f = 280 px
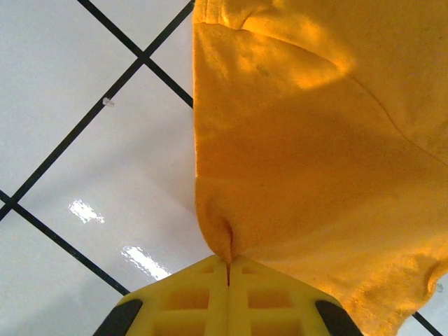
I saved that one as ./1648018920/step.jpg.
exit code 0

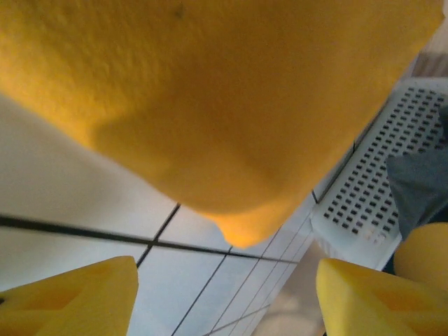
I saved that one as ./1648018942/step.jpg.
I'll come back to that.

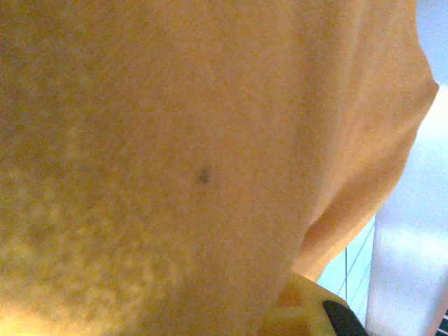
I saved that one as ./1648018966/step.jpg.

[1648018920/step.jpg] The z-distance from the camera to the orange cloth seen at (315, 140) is 14.4 cm.
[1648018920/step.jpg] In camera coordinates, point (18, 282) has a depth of 14.4 cm.
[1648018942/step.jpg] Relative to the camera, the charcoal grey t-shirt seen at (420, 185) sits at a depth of 29.6 cm.
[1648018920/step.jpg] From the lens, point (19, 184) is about 13.9 cm away.
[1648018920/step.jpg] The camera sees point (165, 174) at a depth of 14.5 cm.
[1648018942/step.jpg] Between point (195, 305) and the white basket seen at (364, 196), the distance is 26.0 cm.
